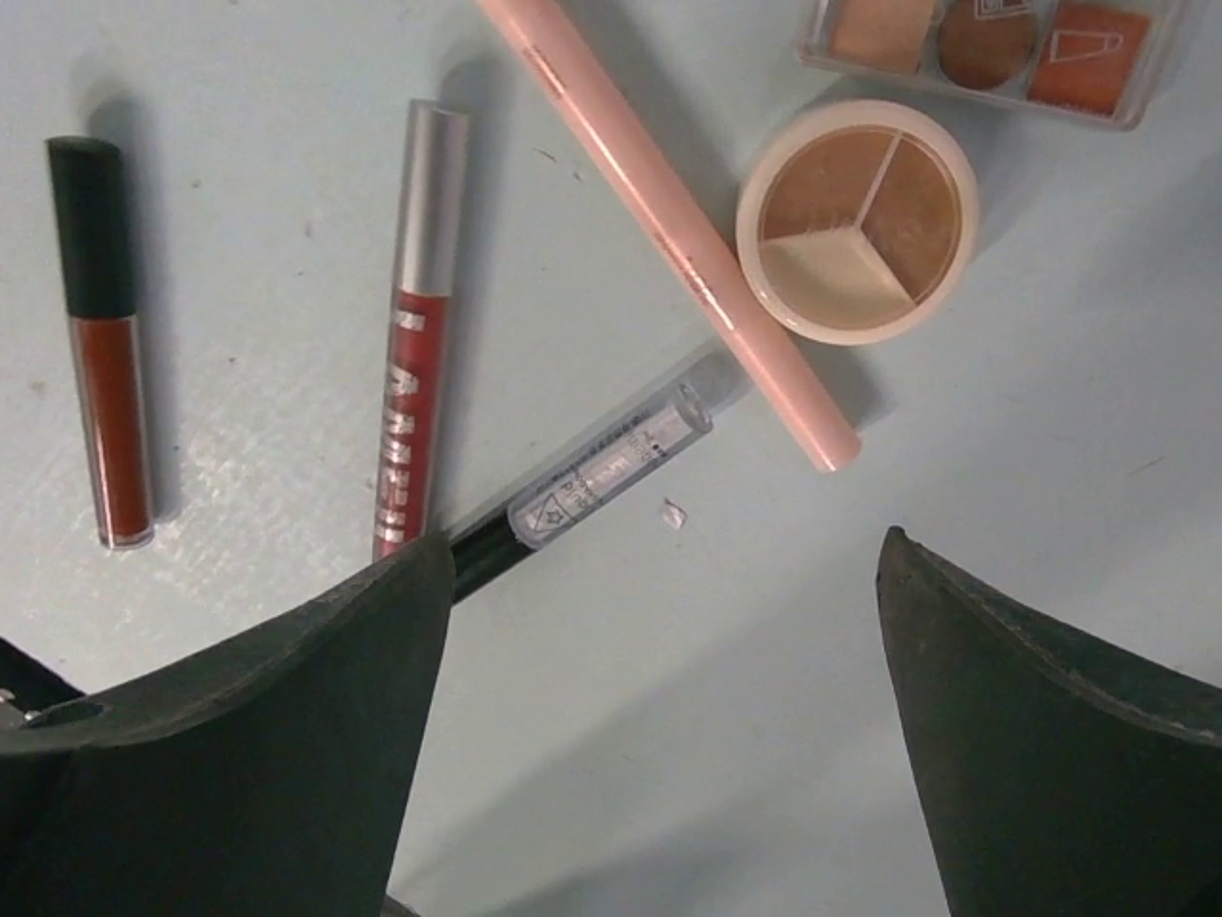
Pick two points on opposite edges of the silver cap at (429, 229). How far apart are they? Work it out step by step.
Physical size ~ 3.9 cm
Endpoints: (424, 295), (440, 107)
Size in the image = sqrt((440 - 424)**2 + (295 - 107)**2) = 189 px
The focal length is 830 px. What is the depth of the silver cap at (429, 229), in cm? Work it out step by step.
Distance = focal length * physical size / size in the image = 830 * 3.9 / 189 = 17.1 cm
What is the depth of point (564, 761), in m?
0.263
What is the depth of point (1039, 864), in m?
0.084
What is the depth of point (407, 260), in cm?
18.0
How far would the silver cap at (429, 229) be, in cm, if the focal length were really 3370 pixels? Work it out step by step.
Distance = focal length * physical size / size in the image = 3370 * 3.9 / 189 = 69.5 cm
